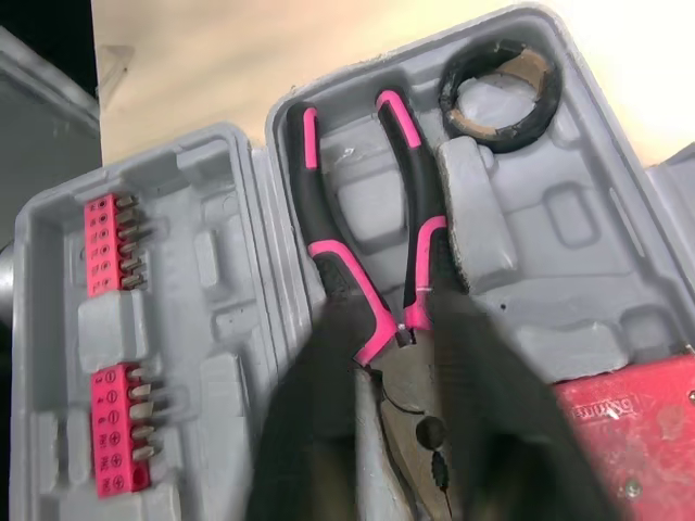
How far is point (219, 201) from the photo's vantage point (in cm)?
19.4

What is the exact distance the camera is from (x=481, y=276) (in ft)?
0.48

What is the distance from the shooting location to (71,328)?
18.7 cm

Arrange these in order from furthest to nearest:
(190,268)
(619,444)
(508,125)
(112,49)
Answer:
(112,49)
(190,268)
(508,125)
(619,444)

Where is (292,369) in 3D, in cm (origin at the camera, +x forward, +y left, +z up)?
(7.1, 1.0, -1.8)

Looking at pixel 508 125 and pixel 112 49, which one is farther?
pixel 112 49

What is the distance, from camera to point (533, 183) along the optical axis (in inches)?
6.38

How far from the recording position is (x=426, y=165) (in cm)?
15.7

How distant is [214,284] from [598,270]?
148 millimetres

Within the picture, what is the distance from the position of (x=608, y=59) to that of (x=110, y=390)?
0.24 metres

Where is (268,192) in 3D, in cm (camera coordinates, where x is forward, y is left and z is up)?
(16.9, 3.2, 2.7)

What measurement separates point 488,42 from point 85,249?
0.20 meters

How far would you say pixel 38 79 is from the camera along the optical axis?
583mm

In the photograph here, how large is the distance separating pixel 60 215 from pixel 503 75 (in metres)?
0.21

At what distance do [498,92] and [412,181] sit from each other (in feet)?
0.17

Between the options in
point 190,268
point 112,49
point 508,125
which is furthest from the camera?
point 112,49

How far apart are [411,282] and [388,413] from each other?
4.9cm

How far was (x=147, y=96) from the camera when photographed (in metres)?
0.23

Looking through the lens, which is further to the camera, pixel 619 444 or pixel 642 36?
pixel 642 36

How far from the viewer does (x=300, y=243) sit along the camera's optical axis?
160mm

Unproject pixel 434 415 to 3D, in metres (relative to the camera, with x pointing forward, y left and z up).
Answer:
(0.109, -0.022, -0.040)

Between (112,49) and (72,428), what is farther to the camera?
(112,49)

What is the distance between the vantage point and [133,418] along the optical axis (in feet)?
0.53
